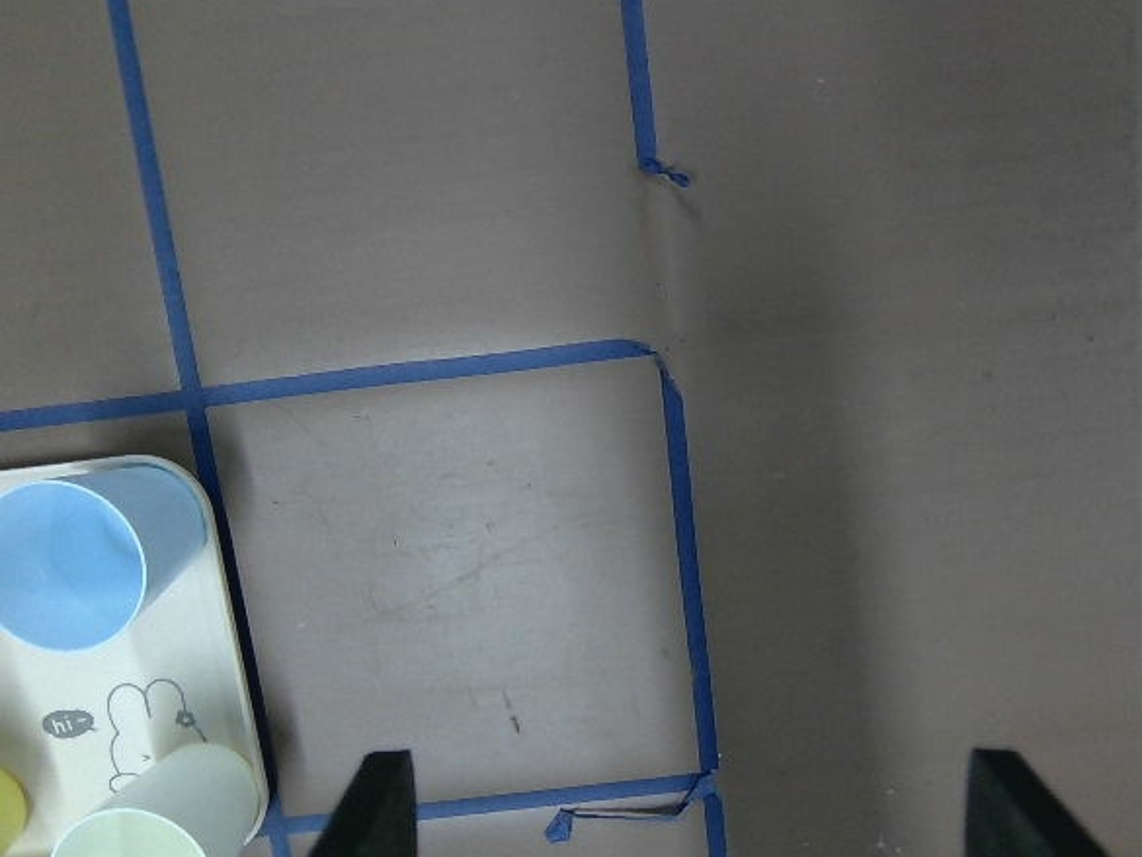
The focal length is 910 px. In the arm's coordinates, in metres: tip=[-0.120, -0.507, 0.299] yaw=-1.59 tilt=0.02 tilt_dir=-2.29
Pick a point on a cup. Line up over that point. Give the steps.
Cup: at (98, 541)
Going straight down, the gripper lands at: (649, 480)
Gap right in the picture ≈ -0.280 m
Gap up in the picture ≈ -0.023 m
Picture right, in the arm's axes = (cos(yaw), sin(yaw)) = (cos(-1.59), sin(-1.59)) = (-0.019, -1.000)
Picture up, in the arm's axes = (-sin(yaw), cos(yaw)) = (1.000, -0.019)
Move = gap right × picture right + gap up × picture up = -0.280 × (-0.019, -1.000) + (-0.023) × (1.000, -0.019) = (-0.018, 0.280) m
Target = tip + move = (-0.120, -0.507) + (-0.018, 0.280) = (-0.138, -0.227) m
Distance to move = √((-0.018)² + 0.280²) = 0.281 m
Lined up to begin with (within 0.02 m)? 0.281 ≥ 0.02, so no
